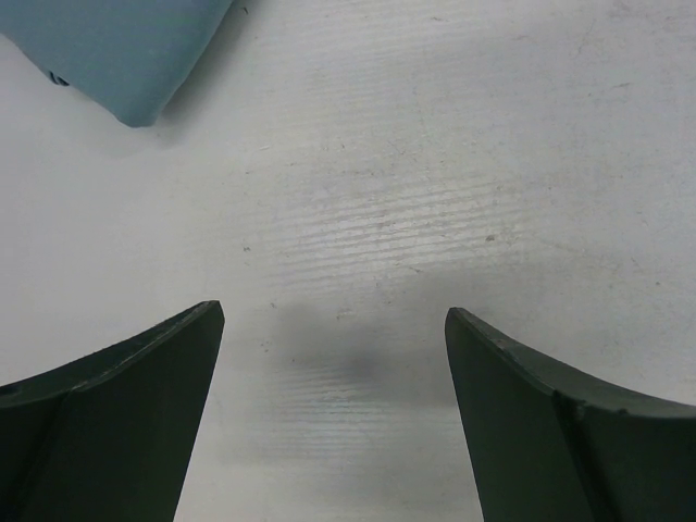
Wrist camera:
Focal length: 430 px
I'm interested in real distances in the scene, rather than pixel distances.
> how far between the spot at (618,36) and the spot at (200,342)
0.201 m.
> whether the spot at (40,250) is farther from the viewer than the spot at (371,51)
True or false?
True.
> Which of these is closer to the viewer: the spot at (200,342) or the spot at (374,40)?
The spot at (200,342).
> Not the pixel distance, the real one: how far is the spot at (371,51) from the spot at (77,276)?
0.183 m.
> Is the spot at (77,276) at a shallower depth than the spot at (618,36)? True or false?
False.
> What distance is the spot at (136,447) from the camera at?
0.093 m.
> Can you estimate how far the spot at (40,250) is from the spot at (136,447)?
0.180 m.
